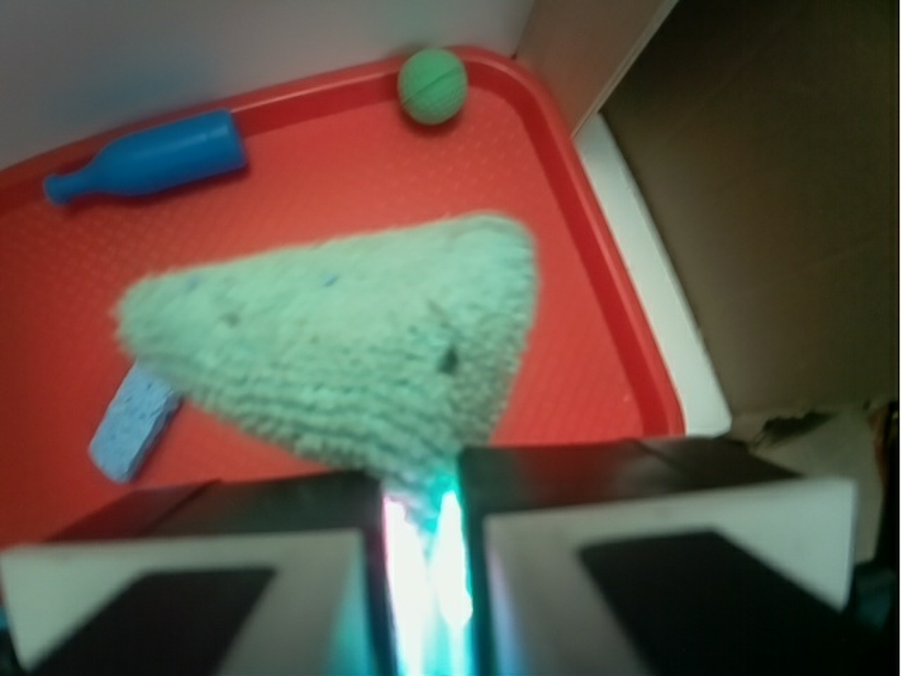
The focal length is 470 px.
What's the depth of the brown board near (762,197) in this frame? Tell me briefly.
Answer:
It's 0.238m away.
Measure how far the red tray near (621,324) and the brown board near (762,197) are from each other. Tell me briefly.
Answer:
Close to 0.104m.
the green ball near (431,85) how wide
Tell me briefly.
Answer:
That'd be about 0.043m.
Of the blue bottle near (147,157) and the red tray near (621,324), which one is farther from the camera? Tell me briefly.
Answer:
The red tray is more distant.
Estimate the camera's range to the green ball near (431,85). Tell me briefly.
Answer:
The green ball near (431,85) sits about 0.279m away.
